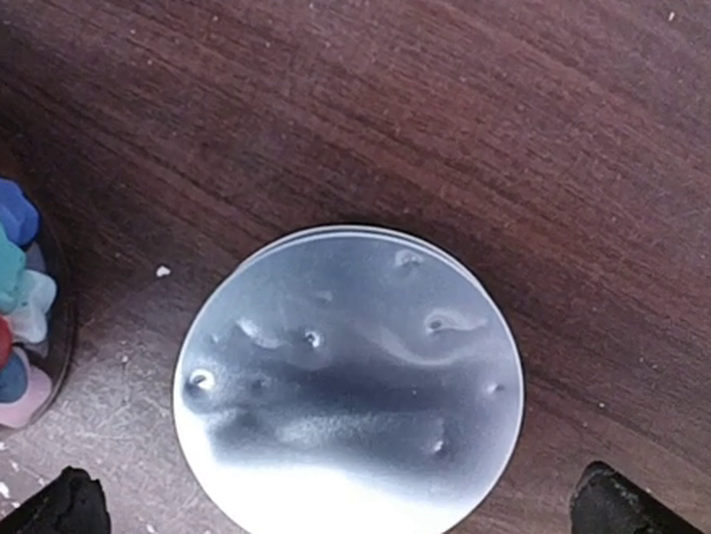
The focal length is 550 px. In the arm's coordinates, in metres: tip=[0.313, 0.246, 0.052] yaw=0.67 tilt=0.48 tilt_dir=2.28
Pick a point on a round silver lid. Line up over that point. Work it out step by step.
Round silver lid: at (346, 403)
Where the gripper would land: (338, 453)
Error right in the image: about 0.002 m
Error up in the image: about 0.012 m
Image right, in the arm's axes = (cos(yaw), sin(yaw)) = (cos(0.67), sin(0.67)) = (0.784, 0.621)
Image up, in the arm's axes = (-sin(yaw), cos(yaw)) = (-0.621, 0.784)
Move = error right * image right + error up * image up = 0.002 * (0.784, 0.621) + 0.012 * (-0.621, 0.784) = (-0.006, 0.011) m
New position = tip + move = (0.313, 0.246) + (-0.006, 0.011) = (0.307, 0.257) m
Length of the move = sqrt((-0.006)^2 + 0.011^2) = 0.013 m
Lined up before moving (within 0.02 m)? 0.013 < 0.02, so yes
